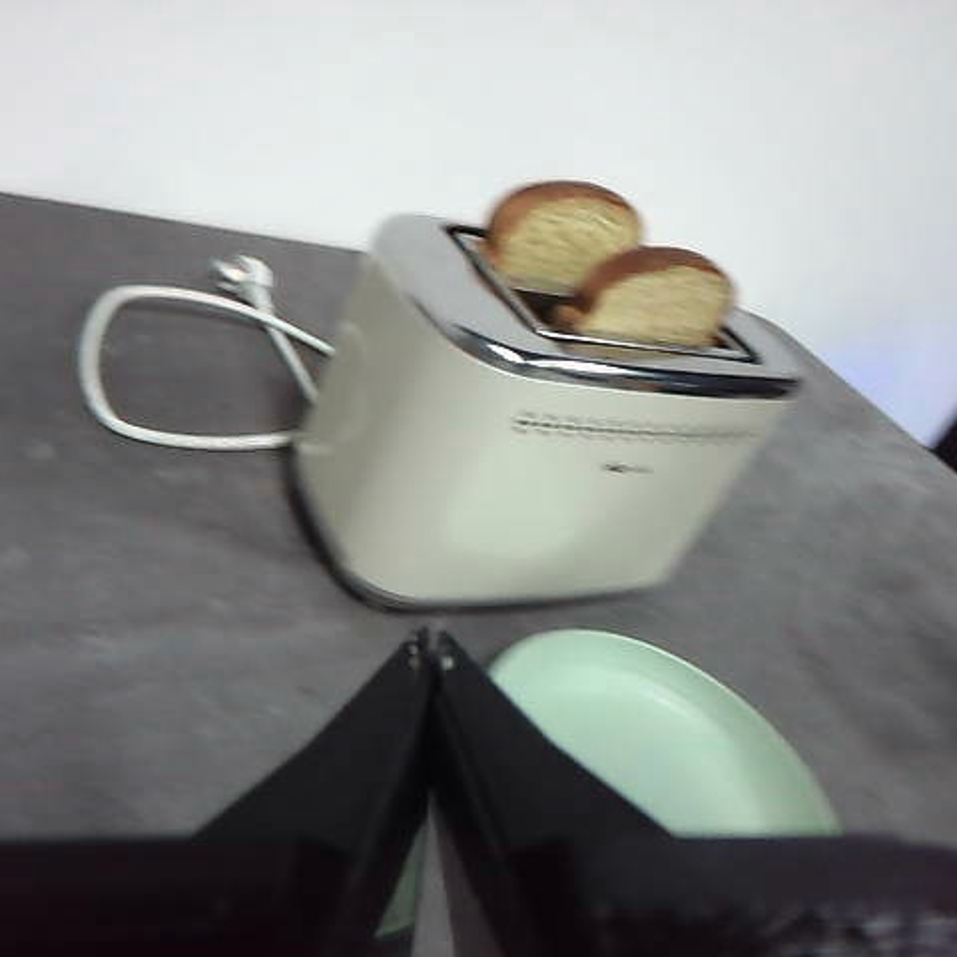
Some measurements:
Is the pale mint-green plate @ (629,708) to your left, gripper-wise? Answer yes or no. no
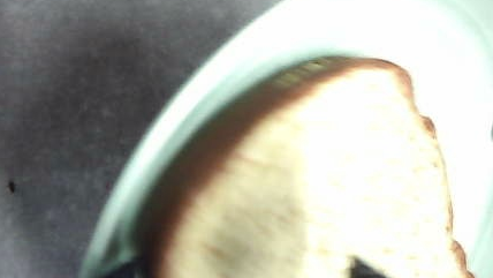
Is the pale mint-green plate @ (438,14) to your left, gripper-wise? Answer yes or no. no
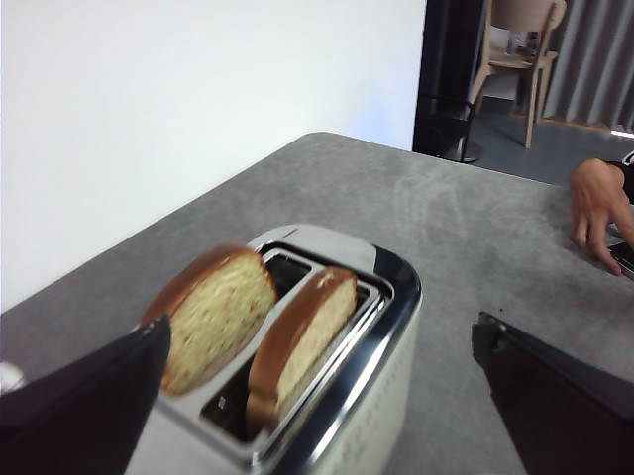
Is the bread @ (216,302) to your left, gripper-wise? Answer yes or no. yes
